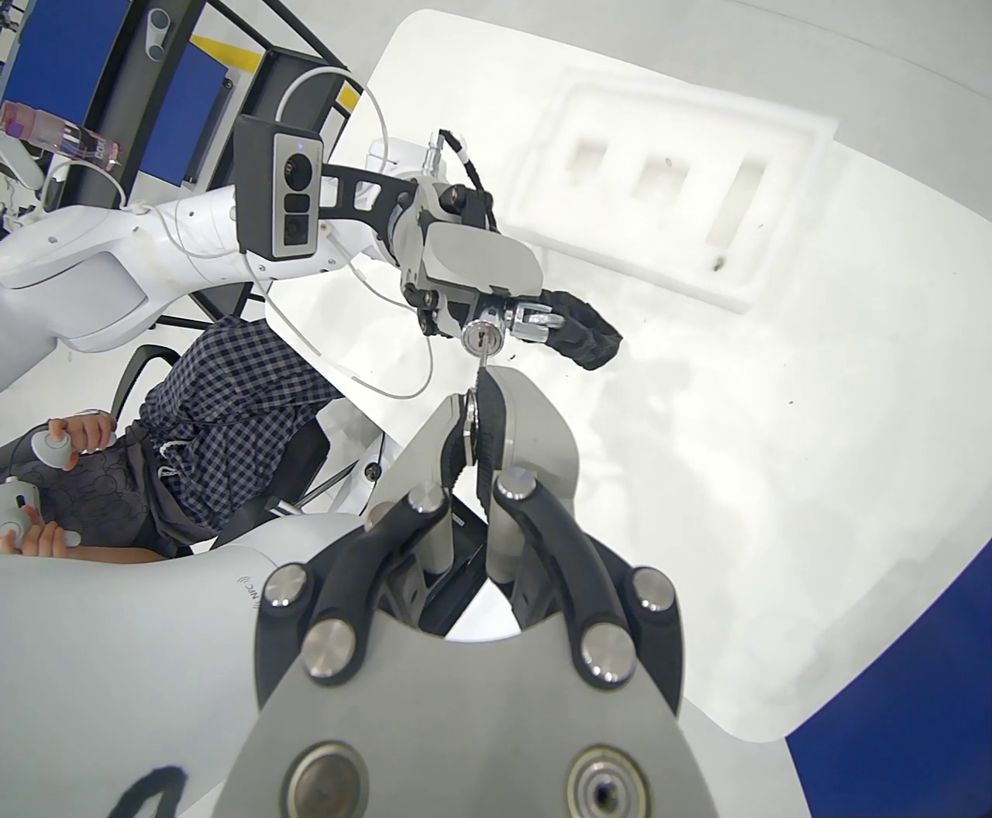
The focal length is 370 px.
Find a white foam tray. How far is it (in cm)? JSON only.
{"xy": [784, 153], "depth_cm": 36.0}
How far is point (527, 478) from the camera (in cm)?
8.7
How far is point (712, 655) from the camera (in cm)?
41.5
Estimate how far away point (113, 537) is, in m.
0.689
